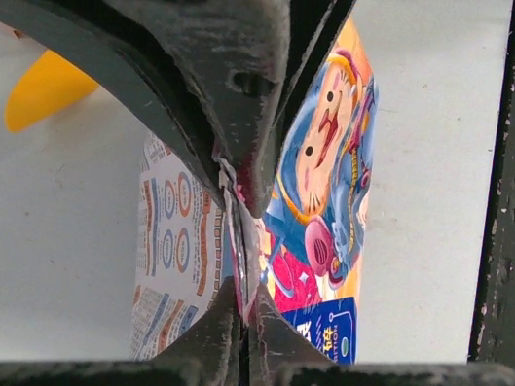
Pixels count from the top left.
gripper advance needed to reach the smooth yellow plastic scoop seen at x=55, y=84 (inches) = 10.7
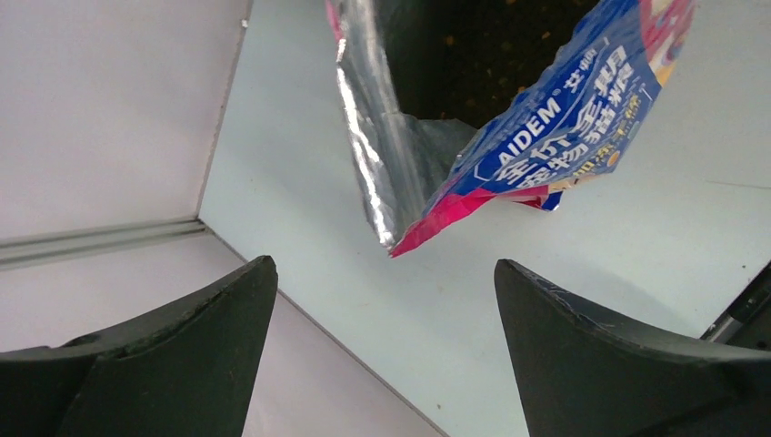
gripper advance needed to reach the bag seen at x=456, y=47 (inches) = 13.3
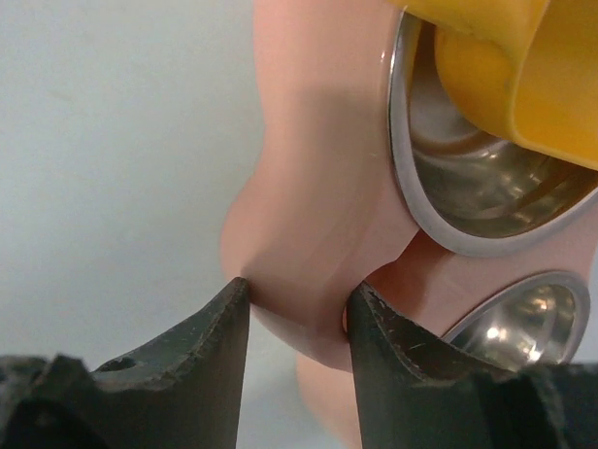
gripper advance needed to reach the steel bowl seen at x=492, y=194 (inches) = 1.1
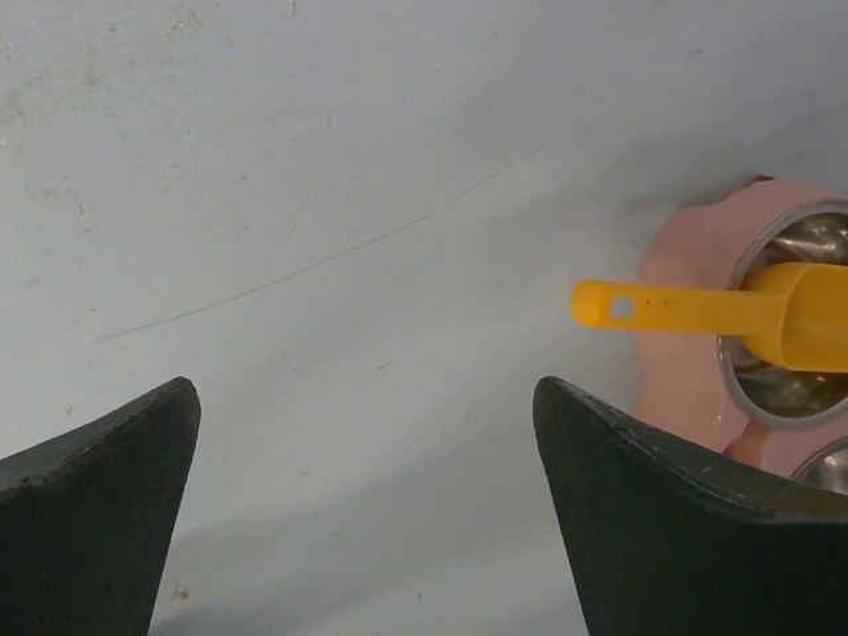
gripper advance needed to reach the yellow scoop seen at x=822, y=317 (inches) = 4.7
